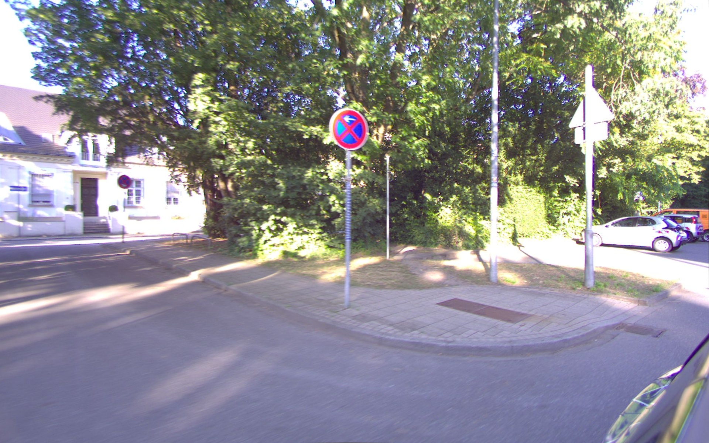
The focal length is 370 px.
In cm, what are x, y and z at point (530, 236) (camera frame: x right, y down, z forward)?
(871, 88, 1767)

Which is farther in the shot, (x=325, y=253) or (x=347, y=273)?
(x=325, y=253)

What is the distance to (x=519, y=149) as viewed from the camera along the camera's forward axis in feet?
55.5

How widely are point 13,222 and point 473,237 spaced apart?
84.9 ft

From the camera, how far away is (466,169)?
1786 centimetres

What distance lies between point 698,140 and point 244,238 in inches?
1277

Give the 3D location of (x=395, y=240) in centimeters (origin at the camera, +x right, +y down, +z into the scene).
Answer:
(201, 100, 1622)

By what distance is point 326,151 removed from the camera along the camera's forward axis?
523 inches

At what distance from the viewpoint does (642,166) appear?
18.5 metres

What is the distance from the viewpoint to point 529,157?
16.8 m

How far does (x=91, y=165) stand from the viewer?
2662 cm

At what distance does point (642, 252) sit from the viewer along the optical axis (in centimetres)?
1424

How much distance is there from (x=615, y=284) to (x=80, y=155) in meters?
31.6

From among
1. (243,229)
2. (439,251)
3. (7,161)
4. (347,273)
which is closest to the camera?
(347,273)

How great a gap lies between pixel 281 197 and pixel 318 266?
9.04ft

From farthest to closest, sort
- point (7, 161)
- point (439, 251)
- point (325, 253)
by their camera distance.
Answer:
1. point (7, 161)
2. point (439, 251)
3. point (325, 253)

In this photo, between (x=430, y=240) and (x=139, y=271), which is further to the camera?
(x=430, y=240)

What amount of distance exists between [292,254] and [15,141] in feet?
85.9

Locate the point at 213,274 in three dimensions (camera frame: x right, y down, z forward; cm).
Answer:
(-294, 118, 790)

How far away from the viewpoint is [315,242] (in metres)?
11.2

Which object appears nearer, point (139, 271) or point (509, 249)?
point (139, 271)

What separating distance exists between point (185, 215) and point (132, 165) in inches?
207

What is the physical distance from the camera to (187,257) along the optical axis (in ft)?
34.4
